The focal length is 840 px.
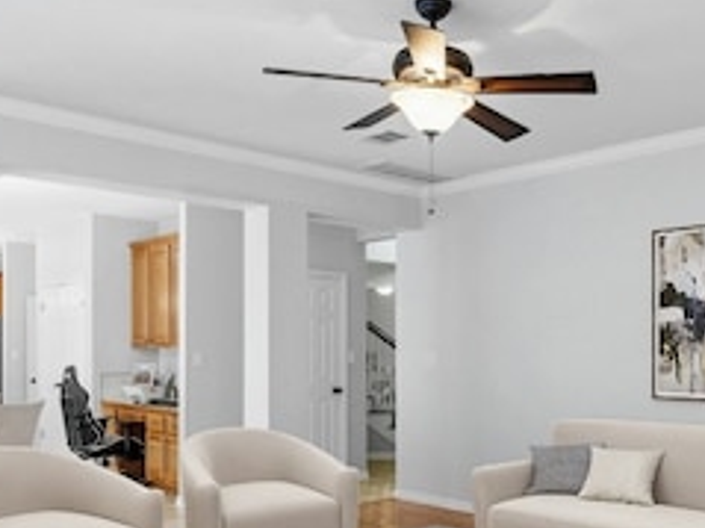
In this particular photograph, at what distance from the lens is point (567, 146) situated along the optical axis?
17.7ft

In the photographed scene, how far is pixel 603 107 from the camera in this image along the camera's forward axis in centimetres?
455

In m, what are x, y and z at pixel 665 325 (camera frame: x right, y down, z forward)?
(1.94, 0.39, 4.96)

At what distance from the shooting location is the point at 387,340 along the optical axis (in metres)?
10.7

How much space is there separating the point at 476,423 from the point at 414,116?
364 cm

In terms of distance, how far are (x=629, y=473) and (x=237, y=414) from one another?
3.75 metres

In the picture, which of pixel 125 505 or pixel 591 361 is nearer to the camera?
pixel 125 505

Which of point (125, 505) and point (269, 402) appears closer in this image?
point (125, 505)

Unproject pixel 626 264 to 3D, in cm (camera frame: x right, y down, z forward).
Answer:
(179, 1, 526)

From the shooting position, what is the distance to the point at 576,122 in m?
4.84

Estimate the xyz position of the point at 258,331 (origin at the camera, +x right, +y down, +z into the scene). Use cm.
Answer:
(-63, 50, 604)

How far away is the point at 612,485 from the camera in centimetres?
443

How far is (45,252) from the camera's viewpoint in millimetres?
9309

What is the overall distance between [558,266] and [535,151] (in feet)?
2.63

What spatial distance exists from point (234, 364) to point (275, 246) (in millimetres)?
1647

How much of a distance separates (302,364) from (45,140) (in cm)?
217

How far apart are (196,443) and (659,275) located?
2.93 metres

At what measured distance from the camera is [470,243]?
643 centimetres

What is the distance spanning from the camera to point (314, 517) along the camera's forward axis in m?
4.50

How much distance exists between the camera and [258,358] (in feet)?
19.8
